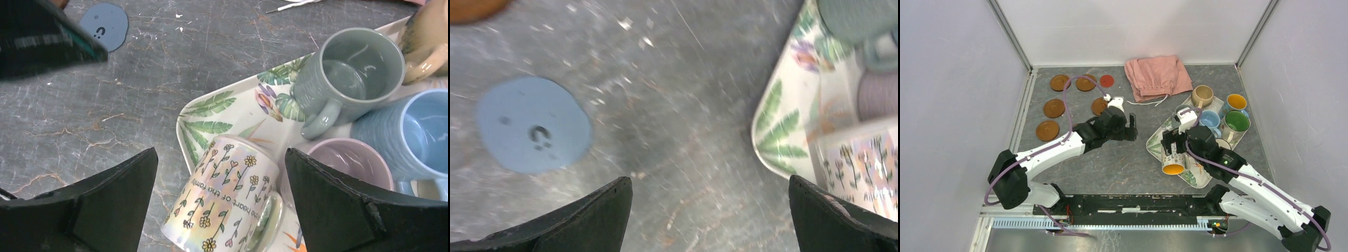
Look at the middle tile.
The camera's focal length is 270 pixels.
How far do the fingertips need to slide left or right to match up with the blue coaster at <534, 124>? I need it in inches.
left 6.0

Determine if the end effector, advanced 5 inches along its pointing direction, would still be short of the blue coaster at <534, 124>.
Nope

